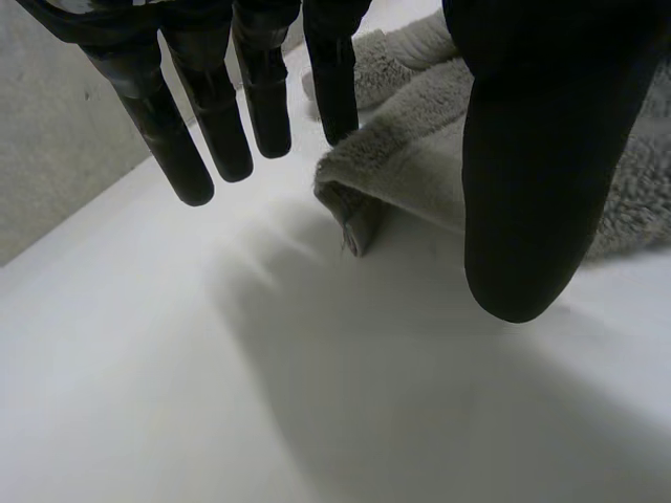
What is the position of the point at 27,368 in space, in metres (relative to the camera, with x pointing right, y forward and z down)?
(-0.263, 0.347, 0.097)

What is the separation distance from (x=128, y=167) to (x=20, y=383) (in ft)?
1.026

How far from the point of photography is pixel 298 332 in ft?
0.864

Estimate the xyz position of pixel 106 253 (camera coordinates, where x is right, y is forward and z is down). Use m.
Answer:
(-0.237, 0.421, -0.002)

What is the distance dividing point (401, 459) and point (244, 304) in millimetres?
155

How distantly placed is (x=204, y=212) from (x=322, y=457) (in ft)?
0.868

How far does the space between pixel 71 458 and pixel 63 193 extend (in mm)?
381

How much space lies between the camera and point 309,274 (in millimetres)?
292

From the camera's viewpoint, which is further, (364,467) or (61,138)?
(61,138)

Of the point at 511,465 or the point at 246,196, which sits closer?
the point at 511,465

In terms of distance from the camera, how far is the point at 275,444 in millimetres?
223

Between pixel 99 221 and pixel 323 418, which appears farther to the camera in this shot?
pixel 99 221

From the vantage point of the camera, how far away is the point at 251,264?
12.69 inches

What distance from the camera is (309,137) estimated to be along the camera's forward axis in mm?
408

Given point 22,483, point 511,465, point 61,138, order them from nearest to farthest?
point 511,465
point 22,483
point 61,138

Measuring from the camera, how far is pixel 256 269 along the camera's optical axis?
0.316 meters

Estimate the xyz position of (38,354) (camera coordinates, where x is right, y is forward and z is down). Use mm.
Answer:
(-258, 352, 86)

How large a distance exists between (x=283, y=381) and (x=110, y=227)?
324 mm

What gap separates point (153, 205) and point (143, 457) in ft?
0.911

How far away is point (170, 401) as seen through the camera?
0.269 meters

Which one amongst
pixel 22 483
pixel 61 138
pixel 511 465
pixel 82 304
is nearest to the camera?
pixel 511 465

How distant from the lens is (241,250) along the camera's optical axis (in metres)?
0.337

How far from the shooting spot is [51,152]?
1.670 feet
